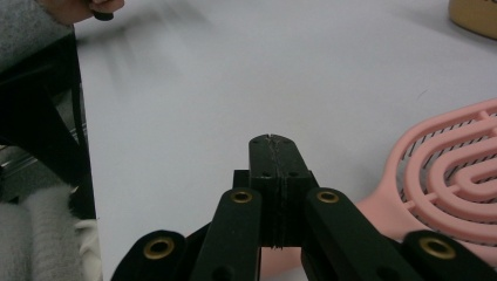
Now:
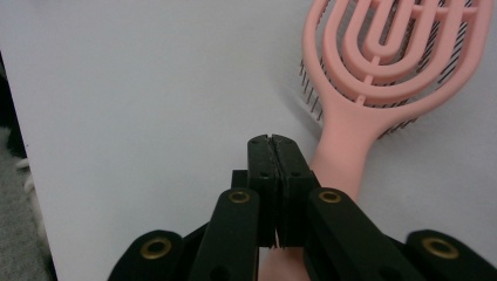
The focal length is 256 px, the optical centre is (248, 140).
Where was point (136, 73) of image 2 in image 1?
[195, 159]
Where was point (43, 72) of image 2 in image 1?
[118, 152]
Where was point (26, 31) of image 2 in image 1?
[109, 116]
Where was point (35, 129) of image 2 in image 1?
[106, 204]
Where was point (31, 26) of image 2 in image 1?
[113, 112]
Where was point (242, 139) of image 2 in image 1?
hidden
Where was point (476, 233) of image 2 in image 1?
out of view
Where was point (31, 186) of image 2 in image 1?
[85, 249]
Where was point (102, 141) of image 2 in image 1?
[162, 222]
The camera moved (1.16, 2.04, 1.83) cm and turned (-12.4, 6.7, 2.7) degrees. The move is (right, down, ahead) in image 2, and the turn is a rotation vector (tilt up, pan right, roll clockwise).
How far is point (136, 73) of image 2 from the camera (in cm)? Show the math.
In image 1: (195, 159)
Lens distortion: small
Without the rotation = (195, 159) rotated by (12.4, -6.7, -2.7) degrees = (162, 106)
Shift in y = 106 - 73 = 33 px
Pixels from centre = 106 - 140 = -34 px
Depth = (focal length * move down - pixels from centre * move ahead) / shift = (256 * 2.04 - (-34) * 1.83) / 33 = (522.24 - (-62.22)) / 33 = 584.46 / 33 = 17.7 cm
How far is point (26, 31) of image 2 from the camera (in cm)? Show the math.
In image 1: (109, 116)
Lens distortion: small
Without the rotation = (109, 116) rotated by (12.4, -6.7, -2.7) degrees = (57, 62)
Shift in x = 57 - 26 = 31 px
Pixels from centre = 57 - 248 = -191 px
Depth = (focal length * move right - pixels from centre * move ahead) / shift = (256 * 1.16 - (-191) * 1.83) / 31 = (296.96 - (-349.53)) / 31 = 646.49 / 31 = 20.9 cm
